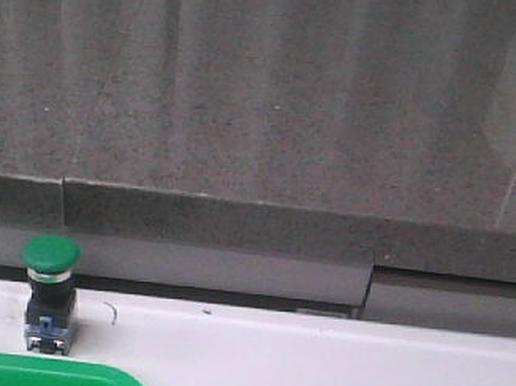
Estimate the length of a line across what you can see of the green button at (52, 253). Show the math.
Physical size ≈ 3.6 cm
Opposite edges: (22, 253), (79, 253)
Size in pixels = 79 − 22 = 57 px
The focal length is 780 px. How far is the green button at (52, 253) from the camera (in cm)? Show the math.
Distance from the camera = focal length × physical size / size in pixels = 780 × 3.6 / 57 = 49.3 cm
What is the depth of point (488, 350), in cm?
57.2
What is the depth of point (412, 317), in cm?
59.1
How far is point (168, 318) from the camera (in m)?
0.57
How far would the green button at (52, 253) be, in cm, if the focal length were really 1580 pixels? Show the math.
Distance from the camera = focal length × physical size / size in pixels = 1580 × 3.6 / 57 = 99.8 cm
